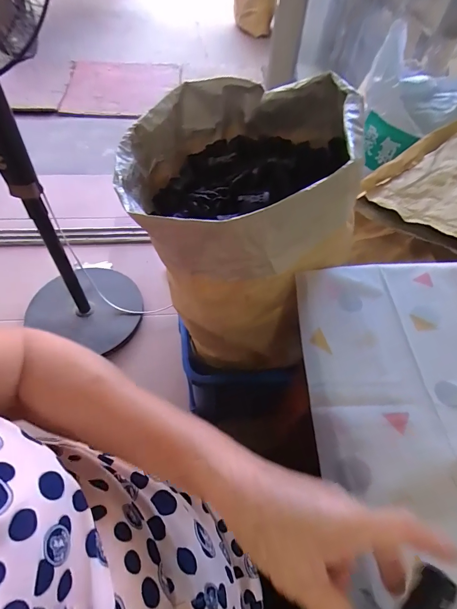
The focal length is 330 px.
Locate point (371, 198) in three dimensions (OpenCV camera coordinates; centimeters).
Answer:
(27.1, -20.0, 61.5)

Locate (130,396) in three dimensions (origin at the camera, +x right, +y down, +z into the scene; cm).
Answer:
(-7.9, 7.4, 26.1)

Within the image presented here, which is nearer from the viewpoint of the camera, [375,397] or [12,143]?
[375,397]

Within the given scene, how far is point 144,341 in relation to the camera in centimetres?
105.2

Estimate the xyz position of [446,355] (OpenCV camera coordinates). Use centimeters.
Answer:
(26.0, 6.1, 38.9)

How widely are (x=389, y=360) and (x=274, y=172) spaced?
0.31 metres

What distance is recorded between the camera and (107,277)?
3.664 ft

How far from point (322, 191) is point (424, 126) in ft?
2.05

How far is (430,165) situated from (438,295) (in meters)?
0.34

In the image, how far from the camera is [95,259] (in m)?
1.23

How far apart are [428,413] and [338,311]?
147 millimetres

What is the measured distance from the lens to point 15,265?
125.1 cm

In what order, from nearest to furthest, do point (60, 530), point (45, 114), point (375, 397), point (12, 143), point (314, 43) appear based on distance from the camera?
point (60, 530), point (375, 397), point (12, 143), point (314, 43), point (45, 114)

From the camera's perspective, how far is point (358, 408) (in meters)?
0.35

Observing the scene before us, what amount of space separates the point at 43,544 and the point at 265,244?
28.6 cm

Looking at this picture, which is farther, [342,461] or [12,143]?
[12,143]

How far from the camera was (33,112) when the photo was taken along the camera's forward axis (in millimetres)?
1731

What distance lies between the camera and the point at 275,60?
87.1 cm

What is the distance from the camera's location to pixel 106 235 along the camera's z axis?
1234 mm

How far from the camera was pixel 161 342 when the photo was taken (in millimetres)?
1056

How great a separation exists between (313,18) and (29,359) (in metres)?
0.95

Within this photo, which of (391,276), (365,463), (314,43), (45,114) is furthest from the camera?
(45,114)
